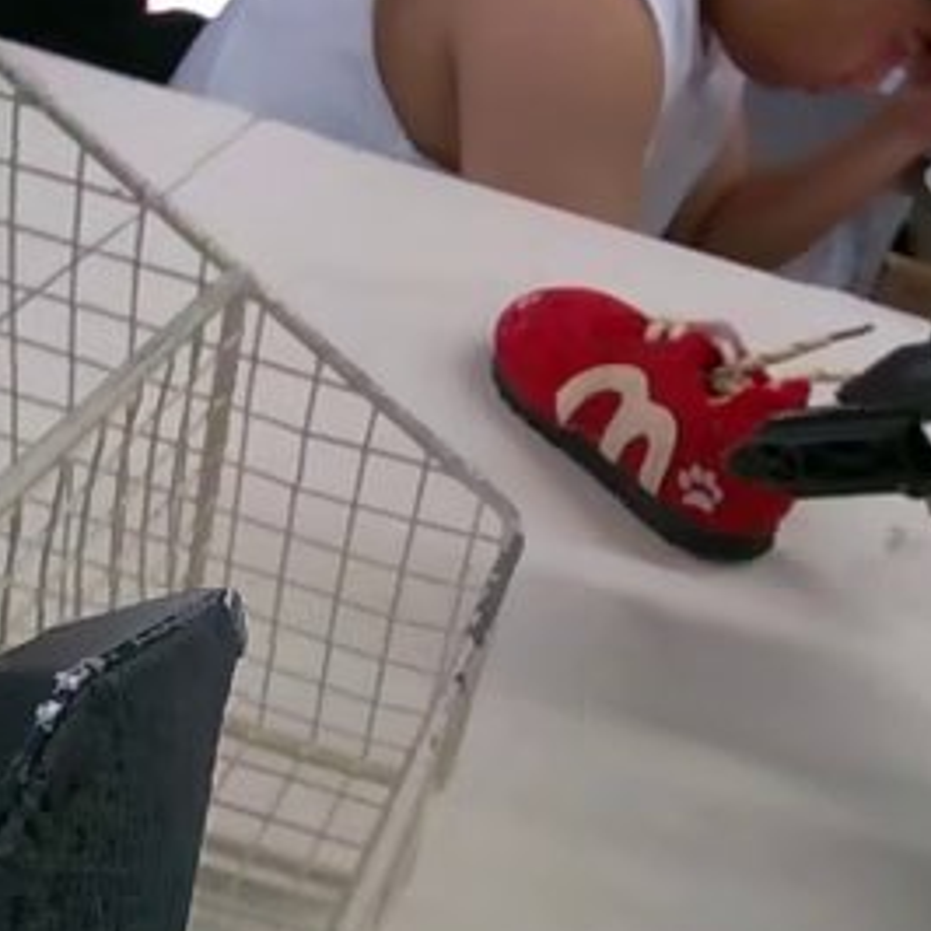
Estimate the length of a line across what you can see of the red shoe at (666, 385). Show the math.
Real span ~ 6.9 cm
Endpoints: (603, 479), (707, 326)
Apparent span = sqrt((707 - 603)**2 + (479 - 326)**2) = 185 px
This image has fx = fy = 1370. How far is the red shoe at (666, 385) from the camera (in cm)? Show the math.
Depth = focal length * real span / apparent span = 1370 * 6.9 / 185 = 51.1 cm
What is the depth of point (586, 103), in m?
0.798
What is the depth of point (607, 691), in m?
0.422
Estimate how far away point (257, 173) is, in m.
0.680
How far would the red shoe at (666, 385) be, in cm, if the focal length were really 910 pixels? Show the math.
Depth = focal length * real span / apparent span = 910 * 6.9 / 185 = 33.9 cm
